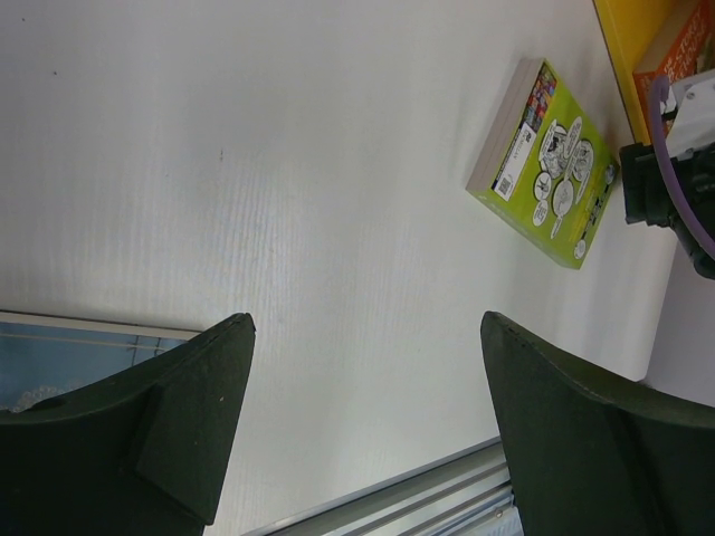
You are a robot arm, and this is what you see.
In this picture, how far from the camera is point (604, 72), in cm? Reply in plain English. The camera is separated from point (604, 72) by 47.6 cm.
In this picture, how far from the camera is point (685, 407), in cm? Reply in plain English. The camera is separated from point (685, 407) by 7.1 cm.
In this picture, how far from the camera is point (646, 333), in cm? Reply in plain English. The camera is separated from point (646, 333) by 70.4 cm.
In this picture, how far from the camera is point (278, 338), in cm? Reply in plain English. The camera is separated from point (278, 338) by 30.6 cm.
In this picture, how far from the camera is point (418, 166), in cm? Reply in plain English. The camera is separated from point (418, 166) by 34.8 cm.
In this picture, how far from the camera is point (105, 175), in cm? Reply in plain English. The camera is separated from point (105, 175) by 22.5 cm.
